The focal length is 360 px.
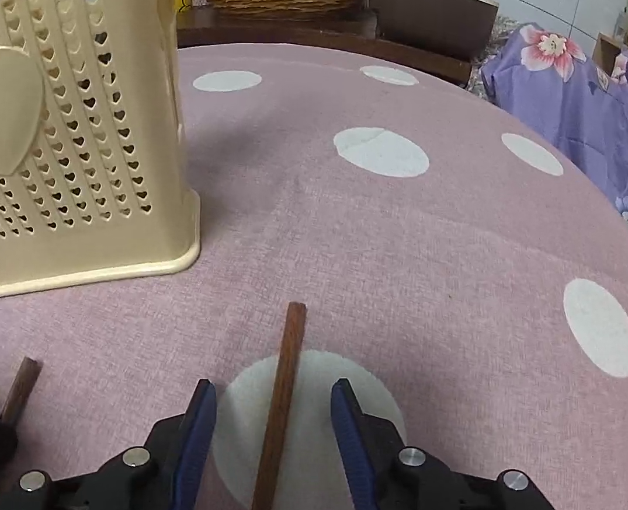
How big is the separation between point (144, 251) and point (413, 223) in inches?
5.53

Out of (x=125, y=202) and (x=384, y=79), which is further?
(x=384, y=79)

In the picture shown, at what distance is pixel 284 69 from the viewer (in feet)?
1.200

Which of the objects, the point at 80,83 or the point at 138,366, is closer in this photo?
the point at 80,83

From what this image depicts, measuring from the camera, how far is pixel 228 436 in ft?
0.361

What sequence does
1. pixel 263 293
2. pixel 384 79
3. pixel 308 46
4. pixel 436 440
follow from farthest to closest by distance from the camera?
1. pixel 308 46
2. pixel 384 79
3. pixel 263 293
4. pixel 436 440

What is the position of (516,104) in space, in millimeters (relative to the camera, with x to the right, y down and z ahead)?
(356, -269, 514)

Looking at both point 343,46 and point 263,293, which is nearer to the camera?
point 263,293

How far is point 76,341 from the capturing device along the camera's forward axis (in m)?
0.127

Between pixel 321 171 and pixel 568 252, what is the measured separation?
0.176 m

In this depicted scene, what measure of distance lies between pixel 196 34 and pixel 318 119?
502 mm

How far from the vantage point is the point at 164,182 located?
12.7 centimetres

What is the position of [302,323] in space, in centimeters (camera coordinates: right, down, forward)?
(-0.4, 2.8, 14.4)

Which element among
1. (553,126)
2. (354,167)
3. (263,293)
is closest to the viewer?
(263,293)

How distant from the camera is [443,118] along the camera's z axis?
1.021 ft

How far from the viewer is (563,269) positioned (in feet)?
0.616

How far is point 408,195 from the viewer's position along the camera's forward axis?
21.4cm

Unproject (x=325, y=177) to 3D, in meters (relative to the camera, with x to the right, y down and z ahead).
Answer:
(0.008, -0.048, 0.218)

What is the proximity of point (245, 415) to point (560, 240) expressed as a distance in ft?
0.746

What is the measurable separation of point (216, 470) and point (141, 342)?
62 mm

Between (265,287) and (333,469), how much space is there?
0.083m

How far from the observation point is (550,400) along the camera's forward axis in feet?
0.420

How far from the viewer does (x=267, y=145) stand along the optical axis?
24.1 cm
